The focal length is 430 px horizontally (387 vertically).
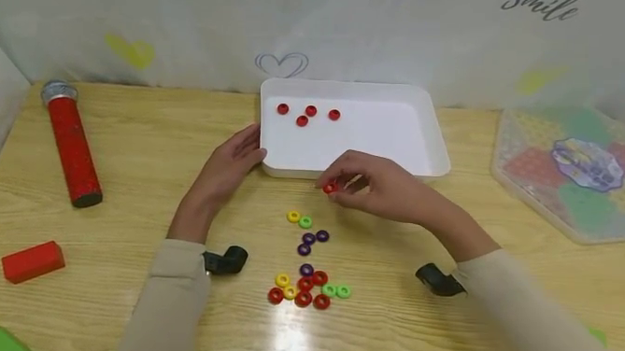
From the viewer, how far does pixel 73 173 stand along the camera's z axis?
21.10 inches

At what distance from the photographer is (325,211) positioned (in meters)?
0.611

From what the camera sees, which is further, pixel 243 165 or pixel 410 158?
pixel 410 158

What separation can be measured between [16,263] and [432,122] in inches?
23.63

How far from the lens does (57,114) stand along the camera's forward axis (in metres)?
0.571

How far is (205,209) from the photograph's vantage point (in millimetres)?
502

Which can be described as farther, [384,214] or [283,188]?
[283,188]

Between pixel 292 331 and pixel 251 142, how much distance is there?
27.5 cm

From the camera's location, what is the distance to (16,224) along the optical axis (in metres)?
0.509

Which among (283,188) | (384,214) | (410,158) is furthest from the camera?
(410,158)

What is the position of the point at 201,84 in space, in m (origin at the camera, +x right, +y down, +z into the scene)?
(-0.179, -0.164, 0.679)

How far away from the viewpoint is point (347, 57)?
64.8 cm

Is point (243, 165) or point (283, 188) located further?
point (283, 188)

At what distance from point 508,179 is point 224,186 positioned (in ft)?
1.413

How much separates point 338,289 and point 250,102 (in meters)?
0.351

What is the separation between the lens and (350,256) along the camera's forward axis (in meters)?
0.587

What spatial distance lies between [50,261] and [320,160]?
41.5 cm

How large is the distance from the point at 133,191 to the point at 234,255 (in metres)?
0.178

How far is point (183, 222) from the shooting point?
492 millimetres

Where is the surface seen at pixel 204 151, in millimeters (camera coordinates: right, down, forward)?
(-159, -39, 624)

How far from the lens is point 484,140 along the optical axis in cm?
75.0

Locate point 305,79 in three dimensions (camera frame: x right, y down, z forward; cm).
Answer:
(-1.2, -17.0, 68.9)

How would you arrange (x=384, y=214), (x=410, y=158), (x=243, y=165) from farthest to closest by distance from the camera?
(x=410, y=158), (x=243, y=165), (x=384, y=214)
